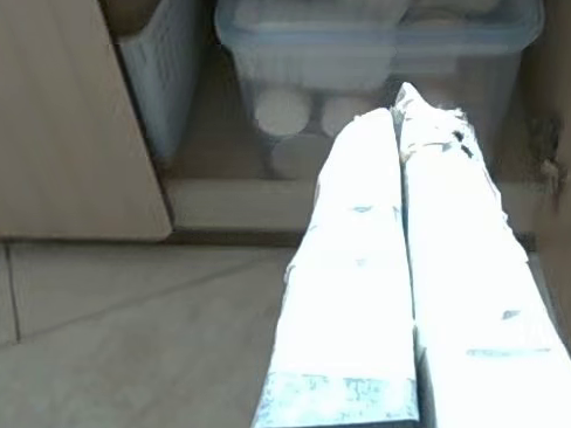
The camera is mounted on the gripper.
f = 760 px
How far back from the point at <18, 53> is the point at <78, 255> along the optical axis in cm? Digits only.
27.2
Give an estimate of the distance between the point at <12, 87> and the point at <78, 255>. Use cm. Digits only.
29.0
Is the point at <559, 262> at less than 37cm from the camera? Write 1 for yes and 0 for no.
0
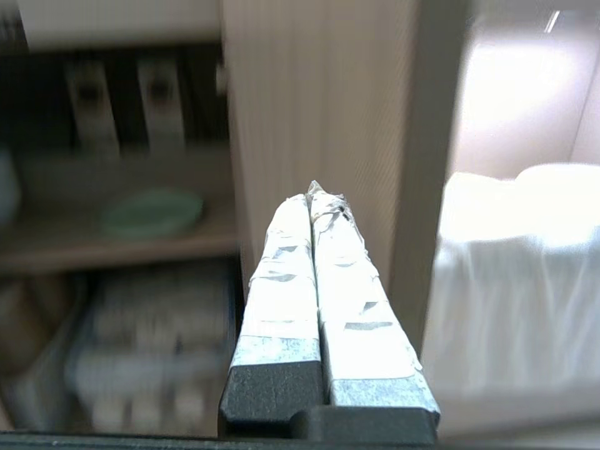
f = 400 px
How far back from the point at <250, 137> is the shelf at <80, 247> along the optical axis in cm? Digits only.
25.0
Give an estimate of the distance between the point at <199, 106> and the shelf at <80, 247>. Use cm. Digits only.
37.8
Is the point at <546, 256> at less than 50cm from the camera? Write 1 for yes and 0 for no.
0
